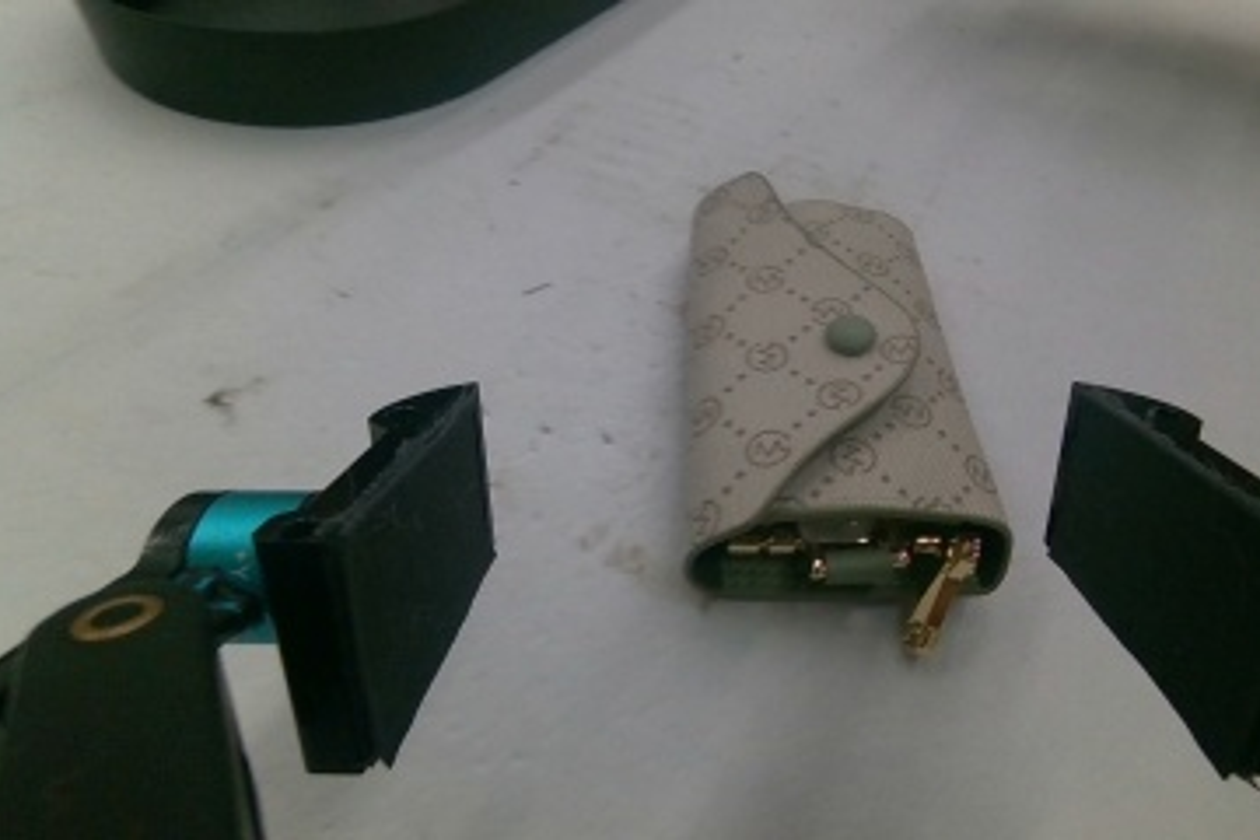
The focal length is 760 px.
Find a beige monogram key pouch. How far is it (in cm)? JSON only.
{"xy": [845, 509], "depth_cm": 13.8}
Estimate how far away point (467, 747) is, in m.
0.131
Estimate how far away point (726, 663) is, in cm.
14.5
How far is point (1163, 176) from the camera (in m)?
0.280
